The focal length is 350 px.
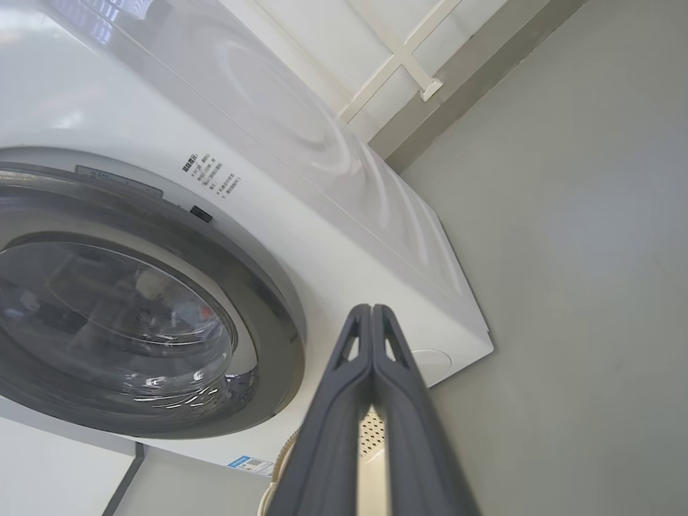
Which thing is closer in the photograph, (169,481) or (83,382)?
(83,382)

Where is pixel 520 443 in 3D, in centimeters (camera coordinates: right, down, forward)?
(21.9, 23.0, 41.7)

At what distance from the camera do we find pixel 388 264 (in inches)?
15.57

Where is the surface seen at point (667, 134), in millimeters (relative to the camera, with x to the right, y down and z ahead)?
(474, -181, 471)

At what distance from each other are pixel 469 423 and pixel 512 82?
2.798ft

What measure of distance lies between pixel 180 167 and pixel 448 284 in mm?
366

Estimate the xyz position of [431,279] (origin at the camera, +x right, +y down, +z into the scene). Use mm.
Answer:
(117, 29, 458)

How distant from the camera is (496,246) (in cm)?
61.9

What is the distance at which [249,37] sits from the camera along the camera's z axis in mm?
524

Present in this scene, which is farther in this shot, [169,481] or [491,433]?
[169,481]

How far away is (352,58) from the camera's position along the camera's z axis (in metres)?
0.959

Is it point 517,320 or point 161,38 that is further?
point 517,320

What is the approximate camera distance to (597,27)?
72.6cm

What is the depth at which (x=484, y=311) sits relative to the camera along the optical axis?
1.856 feet

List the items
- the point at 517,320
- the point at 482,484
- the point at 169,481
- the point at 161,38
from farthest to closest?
the point at 169,481
the point at 517,320
the point at 482,484
the point at 161,38

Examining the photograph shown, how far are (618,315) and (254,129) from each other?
472 millimetres

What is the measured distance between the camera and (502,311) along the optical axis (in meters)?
0.539

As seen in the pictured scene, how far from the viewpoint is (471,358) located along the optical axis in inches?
19.66

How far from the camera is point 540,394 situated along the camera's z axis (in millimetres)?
429

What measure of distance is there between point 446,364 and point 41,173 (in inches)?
19.71

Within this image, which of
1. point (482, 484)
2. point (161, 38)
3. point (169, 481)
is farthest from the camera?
point (169, 481)

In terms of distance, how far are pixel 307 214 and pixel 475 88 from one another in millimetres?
810

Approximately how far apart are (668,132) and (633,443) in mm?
438
